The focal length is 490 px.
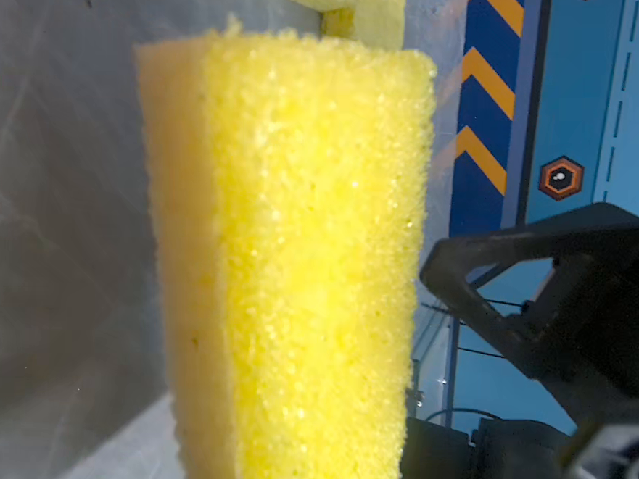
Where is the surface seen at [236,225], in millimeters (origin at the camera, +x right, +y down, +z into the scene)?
(-13, -2, 74)

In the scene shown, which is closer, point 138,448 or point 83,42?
point 83,42

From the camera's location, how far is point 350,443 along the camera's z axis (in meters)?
0.109

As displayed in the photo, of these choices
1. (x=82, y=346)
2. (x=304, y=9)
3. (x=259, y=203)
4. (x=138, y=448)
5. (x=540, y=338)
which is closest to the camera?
(x=259, y=203)

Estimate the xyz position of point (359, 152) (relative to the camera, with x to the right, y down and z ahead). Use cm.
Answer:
(0.7, -1.6, 9.8)

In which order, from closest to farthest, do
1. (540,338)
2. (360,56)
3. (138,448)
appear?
(360,56)
(138,448)
(540,338)

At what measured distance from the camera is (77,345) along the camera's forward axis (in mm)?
116

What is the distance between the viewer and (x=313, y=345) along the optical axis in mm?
91

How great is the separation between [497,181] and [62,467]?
1.948 feet

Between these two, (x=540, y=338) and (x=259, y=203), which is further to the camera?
(x=540, y=338)

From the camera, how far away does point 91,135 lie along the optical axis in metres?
0.115

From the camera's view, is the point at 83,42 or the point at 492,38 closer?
the point at 83,42

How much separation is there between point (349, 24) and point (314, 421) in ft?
0.610

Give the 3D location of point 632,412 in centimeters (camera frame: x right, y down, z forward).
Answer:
(6.2, 3.3, 10.5)

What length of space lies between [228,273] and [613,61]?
1.982 ft

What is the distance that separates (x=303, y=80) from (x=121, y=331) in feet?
0.286

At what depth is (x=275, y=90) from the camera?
0.246 feet

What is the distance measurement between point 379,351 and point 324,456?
2.8 cm

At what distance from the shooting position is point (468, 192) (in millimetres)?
640

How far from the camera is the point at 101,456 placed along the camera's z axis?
12.7cm

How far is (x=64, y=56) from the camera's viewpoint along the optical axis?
4.20 inches

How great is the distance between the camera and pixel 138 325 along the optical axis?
0.136m
